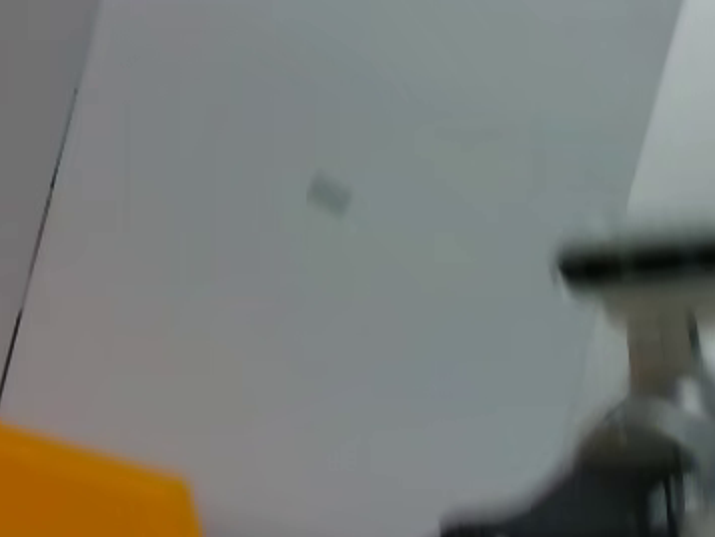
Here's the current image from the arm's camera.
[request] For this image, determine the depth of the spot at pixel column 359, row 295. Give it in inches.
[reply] I'd say 34.8 in.
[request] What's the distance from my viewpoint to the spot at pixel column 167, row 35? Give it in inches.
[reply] Estimated at 34.9 in.
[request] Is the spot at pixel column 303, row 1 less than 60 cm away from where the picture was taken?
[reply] No.
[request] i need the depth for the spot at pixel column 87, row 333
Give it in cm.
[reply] The spot at pixel column 87, row 333 sits about 90.0 cm away.
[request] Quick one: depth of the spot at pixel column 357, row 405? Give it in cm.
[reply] Close to 88.8 cm.
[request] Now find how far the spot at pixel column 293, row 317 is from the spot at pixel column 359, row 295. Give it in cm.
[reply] Somewhere around 5.1 cm.
